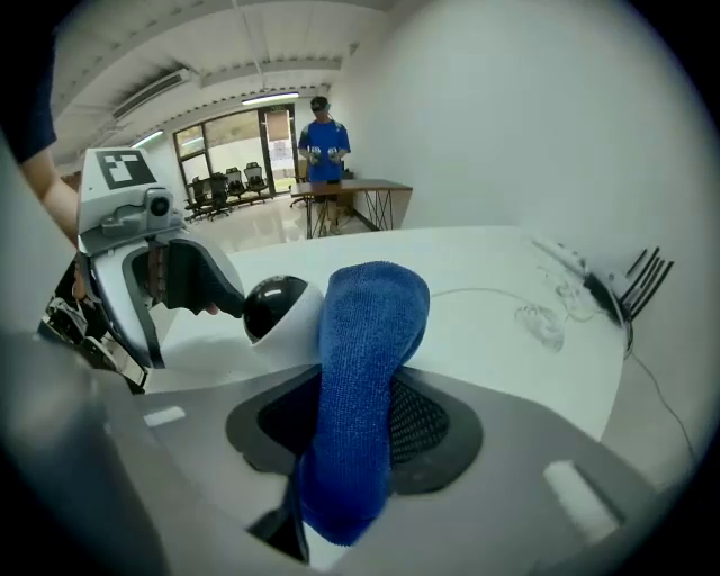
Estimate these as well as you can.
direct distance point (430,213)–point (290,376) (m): 1.302
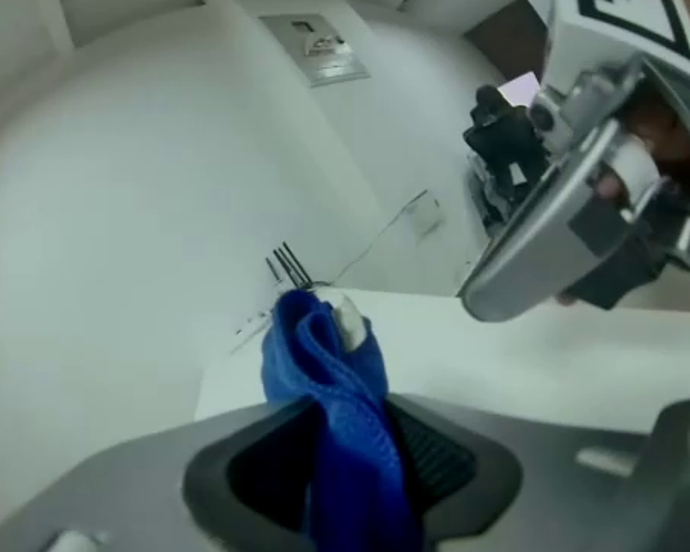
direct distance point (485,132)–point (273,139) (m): 1.309
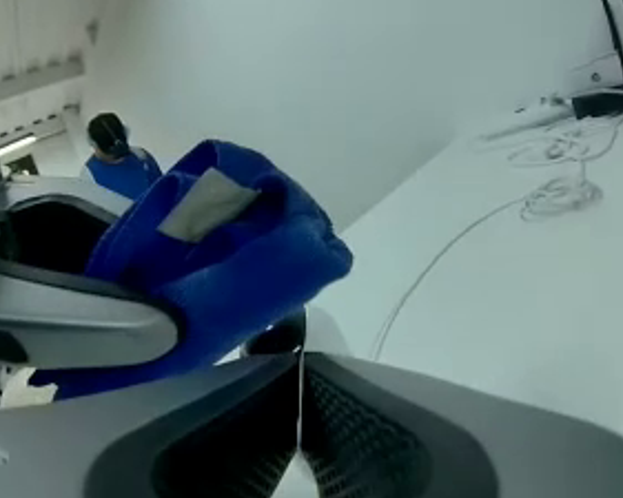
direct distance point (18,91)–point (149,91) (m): 1.710
